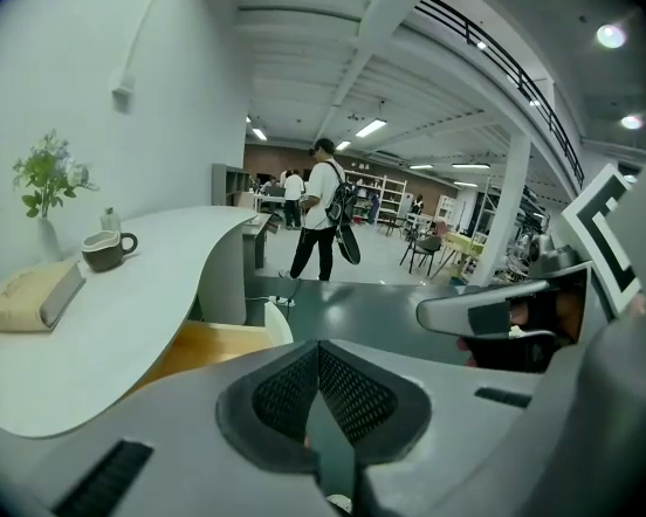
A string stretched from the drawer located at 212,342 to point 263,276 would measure one hundred thirty-nine centimetres.
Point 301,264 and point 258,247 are seventy-one centimetres apart.
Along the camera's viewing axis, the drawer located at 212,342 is thirty-seven centimetres out.
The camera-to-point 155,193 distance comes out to sixty-seven centimetres.
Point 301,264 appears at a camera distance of two hundred two centimetres.
